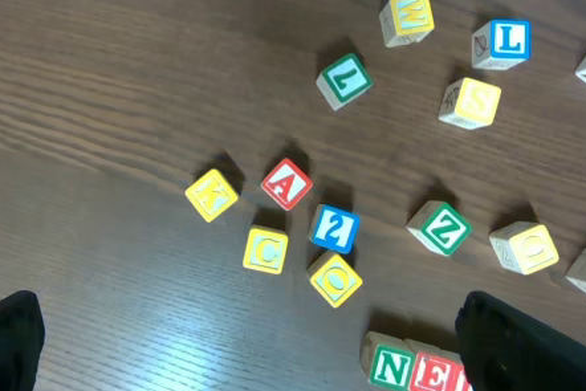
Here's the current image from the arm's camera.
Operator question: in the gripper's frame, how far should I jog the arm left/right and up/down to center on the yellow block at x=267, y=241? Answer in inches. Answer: Go 0.6 in right and 4.8 in down.
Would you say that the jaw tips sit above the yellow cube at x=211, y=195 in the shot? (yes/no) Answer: No.
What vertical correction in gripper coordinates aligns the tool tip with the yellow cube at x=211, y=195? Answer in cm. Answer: It's 9.2 cm down in the gripper's frame.
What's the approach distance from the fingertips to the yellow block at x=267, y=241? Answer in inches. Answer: 7.7 in more.
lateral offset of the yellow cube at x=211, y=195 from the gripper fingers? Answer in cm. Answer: 2.6 cm left, more or less.
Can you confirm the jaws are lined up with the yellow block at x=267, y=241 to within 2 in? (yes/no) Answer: no
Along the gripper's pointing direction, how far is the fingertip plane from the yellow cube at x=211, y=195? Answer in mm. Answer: 212 mm from the fingertips.
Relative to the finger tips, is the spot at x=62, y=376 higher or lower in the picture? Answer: The spot at x=62, y=376 is lower in the picture.
